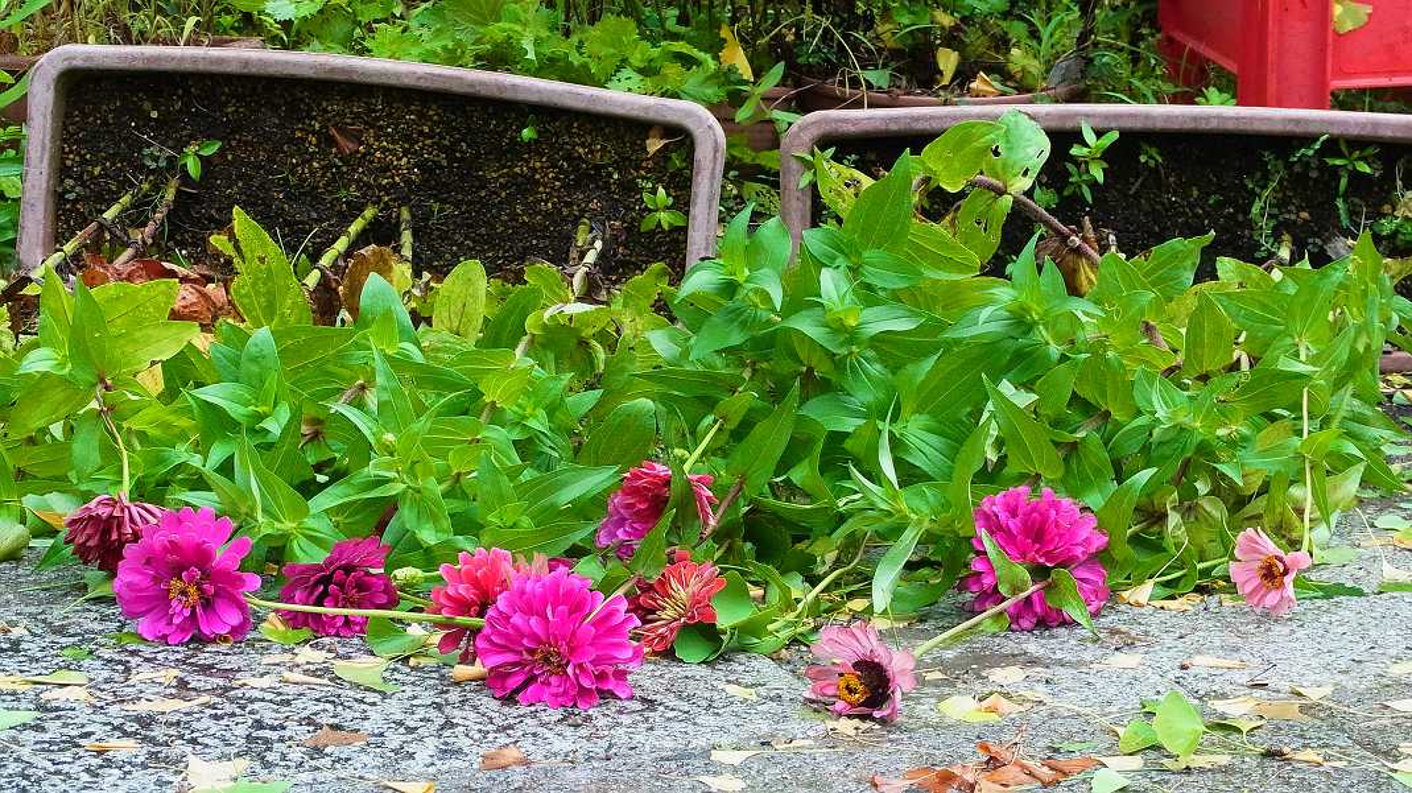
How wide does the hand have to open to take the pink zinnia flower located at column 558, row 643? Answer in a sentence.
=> Measured across, the pink zinnia flower located at column 558, row 643 comes to 9 centimeters.
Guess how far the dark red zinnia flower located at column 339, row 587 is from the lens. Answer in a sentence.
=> Measured from the camera, the dark red zinnia flower located at column 339, row 587 is 137 centimeters away.
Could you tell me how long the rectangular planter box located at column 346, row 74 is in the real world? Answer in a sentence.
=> The true length of the rectangular planter box located at column 346, row 74, not its pixel size, is 64 centimeters.
